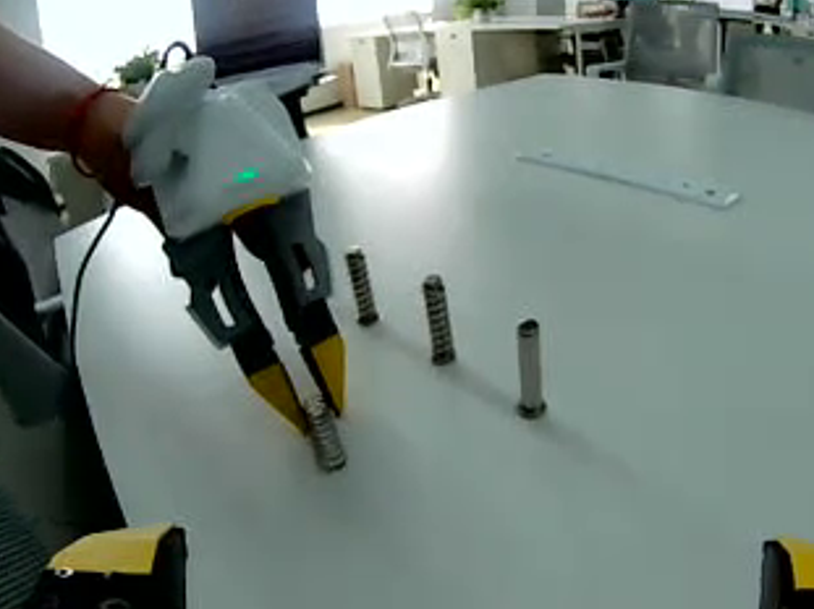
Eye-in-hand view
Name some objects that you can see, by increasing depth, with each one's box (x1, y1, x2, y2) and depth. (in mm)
metal cylinder: [304, 397, 348, 473]; 281 mm
metal cylinder: [516, 319, 547, 418]; 300 mm
metal cylinder: [421, 274, 455, 366]; 327 mm
metal cylinder: [345, 248, 380, 327]; 380 mm
gray mesh chair: [623, 0, 720, 89]; 2340 mm
green potted plant: [115, 50, 160, 97]; 2690 mm
white desk: [432, 16, 623, 97]; 3816 mm
gray mesh chair: [382, 13, 437, 99]; 4356 mm

